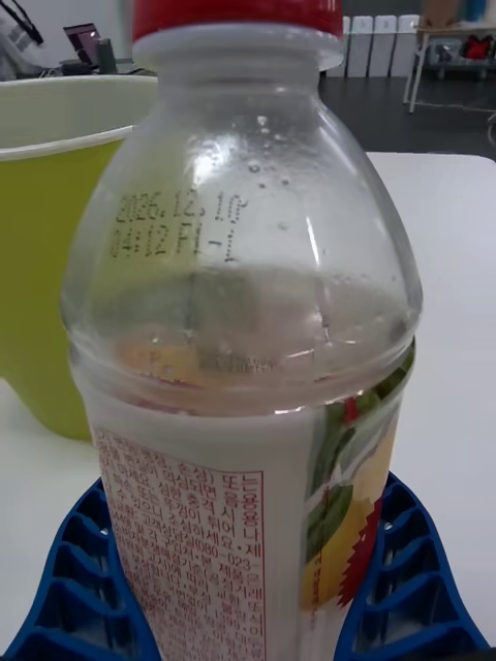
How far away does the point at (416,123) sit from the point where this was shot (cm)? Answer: 359.3 cm.
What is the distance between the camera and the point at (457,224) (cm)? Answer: 58.7 cm.
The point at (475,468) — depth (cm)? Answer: 29.6 cm.
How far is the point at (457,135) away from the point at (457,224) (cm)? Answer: 337.5 cm.
